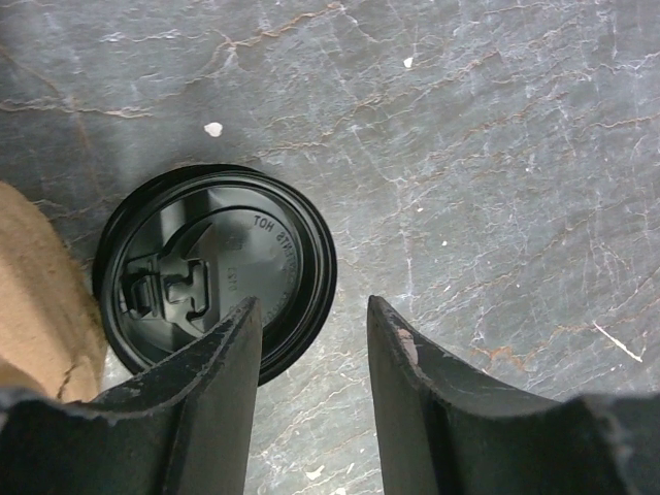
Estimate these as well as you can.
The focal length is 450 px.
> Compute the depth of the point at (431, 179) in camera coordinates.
23.7 cm
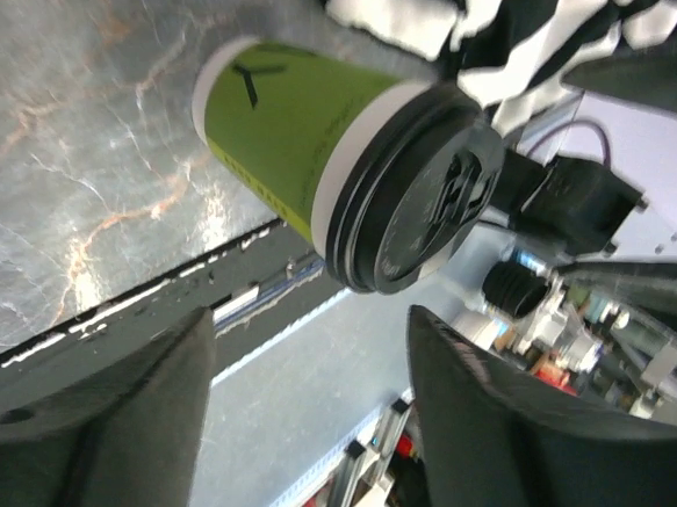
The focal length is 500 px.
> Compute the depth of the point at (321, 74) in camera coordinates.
19.9 cm
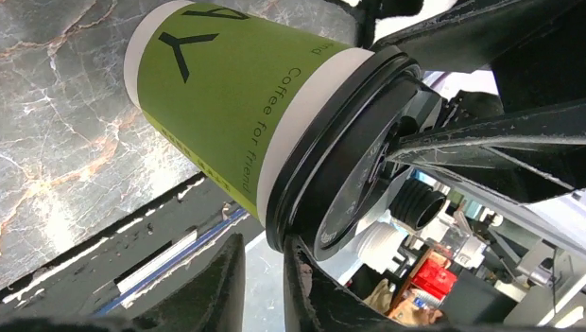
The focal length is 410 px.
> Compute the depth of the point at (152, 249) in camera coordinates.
27.2 cm
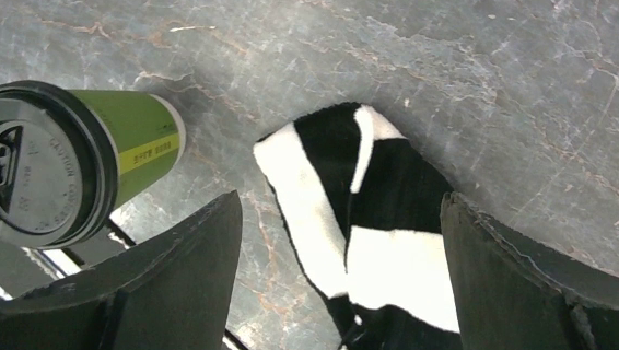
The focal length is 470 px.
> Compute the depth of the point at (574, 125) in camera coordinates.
28.5 cm
